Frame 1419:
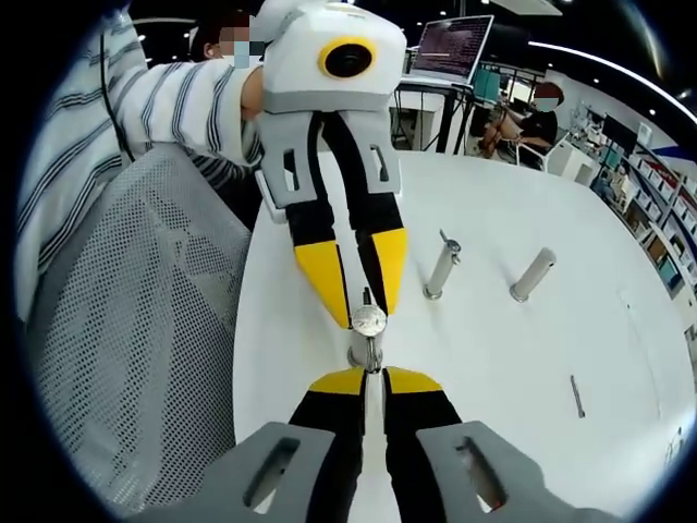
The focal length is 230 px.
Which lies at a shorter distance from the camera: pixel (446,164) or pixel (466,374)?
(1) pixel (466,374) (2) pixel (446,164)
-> 1
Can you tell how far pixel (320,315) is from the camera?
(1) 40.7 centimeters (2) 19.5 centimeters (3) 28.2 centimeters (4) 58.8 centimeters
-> 2
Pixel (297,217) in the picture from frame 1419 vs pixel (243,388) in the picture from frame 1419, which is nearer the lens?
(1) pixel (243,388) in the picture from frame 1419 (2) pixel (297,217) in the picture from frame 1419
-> 2
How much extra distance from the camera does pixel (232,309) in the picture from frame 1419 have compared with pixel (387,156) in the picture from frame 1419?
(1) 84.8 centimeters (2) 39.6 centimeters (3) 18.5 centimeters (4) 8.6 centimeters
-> 4
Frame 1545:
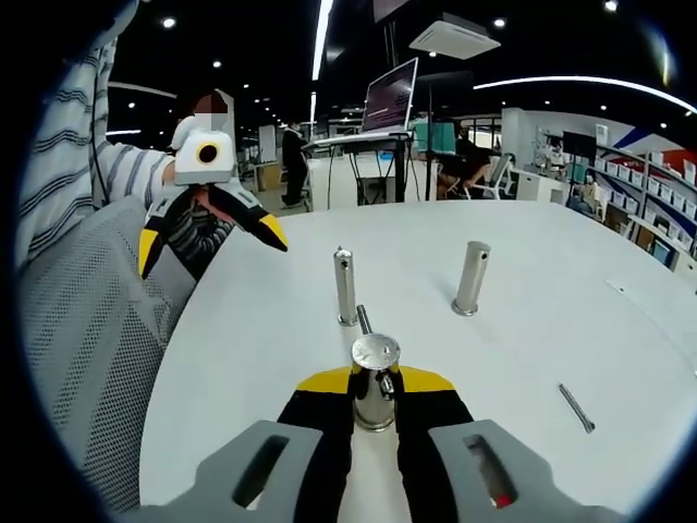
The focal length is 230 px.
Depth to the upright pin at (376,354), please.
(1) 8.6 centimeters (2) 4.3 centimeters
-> 1
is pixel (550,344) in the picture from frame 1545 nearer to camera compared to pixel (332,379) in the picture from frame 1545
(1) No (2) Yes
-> 1
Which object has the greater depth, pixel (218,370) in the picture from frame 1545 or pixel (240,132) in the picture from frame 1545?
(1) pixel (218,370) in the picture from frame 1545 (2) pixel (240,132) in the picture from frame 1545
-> 2
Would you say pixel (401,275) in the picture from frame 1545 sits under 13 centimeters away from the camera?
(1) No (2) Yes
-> 1
